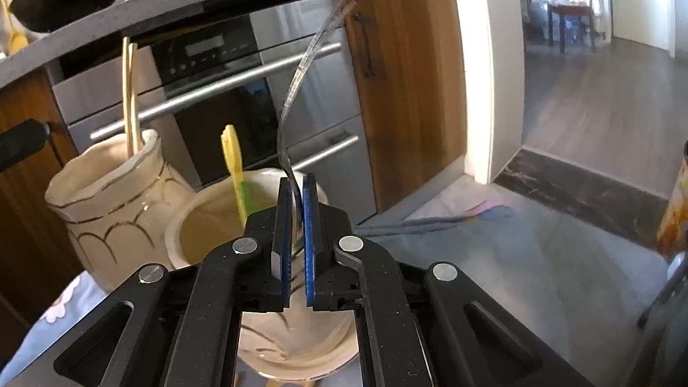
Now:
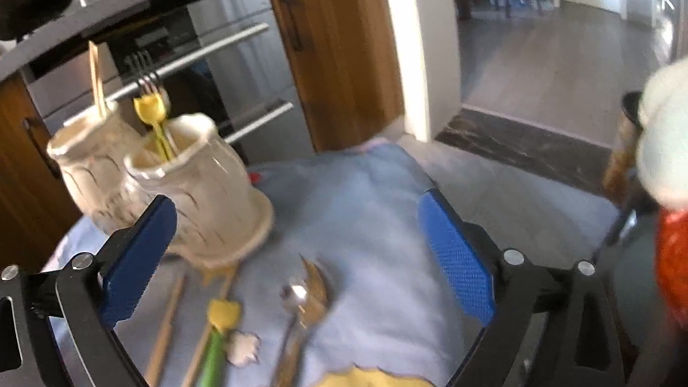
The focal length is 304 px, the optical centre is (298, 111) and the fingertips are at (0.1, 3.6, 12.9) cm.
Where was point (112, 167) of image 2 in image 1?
[141, 241]
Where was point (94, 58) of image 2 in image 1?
[127, 65]
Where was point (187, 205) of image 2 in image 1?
[270, 325]
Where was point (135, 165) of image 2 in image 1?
[181, 242]
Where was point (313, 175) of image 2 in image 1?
[421, 249]
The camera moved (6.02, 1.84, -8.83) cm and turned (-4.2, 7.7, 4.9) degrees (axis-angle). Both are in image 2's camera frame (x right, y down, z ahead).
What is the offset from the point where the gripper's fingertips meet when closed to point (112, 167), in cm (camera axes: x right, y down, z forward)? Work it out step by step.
Same point in image 1: (141, 241)
Lens distortion: too large to triangulate
Estimated depth: about 21.1 cm
Right of the camera: about -15.2 cm
Down from the camera: about 4.5 cm
From the fingertips = (right, down, depth) - fingertips = (-15.2, 4.5, 21.1) - (0.1, 3.6, 12.9) = (-15.3, 0.9, 8.2) cm
Would closing now pinch that exact spot? no
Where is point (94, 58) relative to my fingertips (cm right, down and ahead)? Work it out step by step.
Same point in image 1: (127, 65)
Lens distortion: too large to triangulate
Estimated depth: about 24.0 cm
Right of the camera: about -19.6 cm
Down from the camera: about -5.2 cm
From the fingertips = (right, down, depth) - fingertips = (-19.6, -5.2, 24.0) - (0.1, 3.6, 12.9) = (-19.7, -8.8, 11.1) cm
Would closing now pinch that exact spot? no
